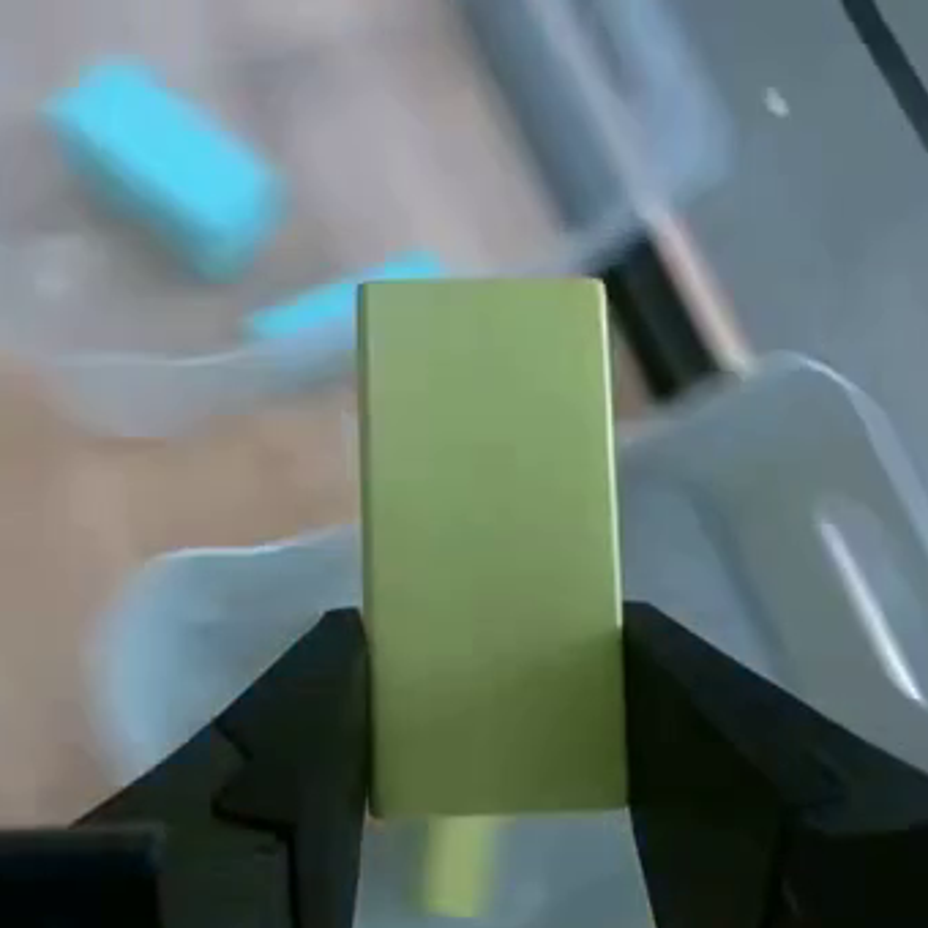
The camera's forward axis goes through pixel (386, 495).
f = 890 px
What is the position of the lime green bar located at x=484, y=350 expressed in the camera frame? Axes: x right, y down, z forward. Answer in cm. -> (1.0, -1.7, 10.2)
